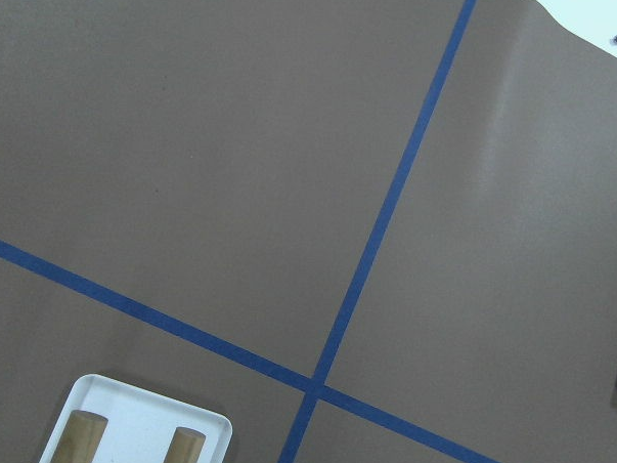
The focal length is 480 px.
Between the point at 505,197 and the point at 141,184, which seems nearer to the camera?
the point at 141,184

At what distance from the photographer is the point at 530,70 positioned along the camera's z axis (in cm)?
43.6

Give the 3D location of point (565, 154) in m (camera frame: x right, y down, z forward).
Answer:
(0.230, -0.069, 0.423)

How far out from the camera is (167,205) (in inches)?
13.65

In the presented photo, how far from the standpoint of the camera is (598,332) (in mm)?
391

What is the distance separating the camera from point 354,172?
380 millimetres

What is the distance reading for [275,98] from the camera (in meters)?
0.38

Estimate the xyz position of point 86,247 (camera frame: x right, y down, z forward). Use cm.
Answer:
(-15.3, 1.1, 33.0)

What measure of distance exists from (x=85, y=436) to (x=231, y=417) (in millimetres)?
145

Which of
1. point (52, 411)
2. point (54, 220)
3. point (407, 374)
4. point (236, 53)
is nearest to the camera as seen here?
point (52, 411)

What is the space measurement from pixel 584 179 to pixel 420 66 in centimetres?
17.9

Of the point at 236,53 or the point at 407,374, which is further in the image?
the point at 236,53

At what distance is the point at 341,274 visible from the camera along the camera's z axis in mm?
360

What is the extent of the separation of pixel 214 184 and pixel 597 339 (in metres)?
0.34

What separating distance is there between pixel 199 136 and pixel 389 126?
0.15m

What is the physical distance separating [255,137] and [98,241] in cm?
13.7

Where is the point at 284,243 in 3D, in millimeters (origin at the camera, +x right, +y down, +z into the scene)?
(-18, 9, 357)

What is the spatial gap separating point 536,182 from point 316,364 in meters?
0.25

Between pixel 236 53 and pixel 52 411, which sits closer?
pixel 52 411

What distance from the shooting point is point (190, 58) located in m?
0.38

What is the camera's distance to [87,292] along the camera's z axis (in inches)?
12.76

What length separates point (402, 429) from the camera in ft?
1.13

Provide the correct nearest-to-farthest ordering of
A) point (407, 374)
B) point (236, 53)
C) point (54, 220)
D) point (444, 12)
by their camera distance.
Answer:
point (54, 220) < point (407, 374) < point (236, 53) < point (444, 12)
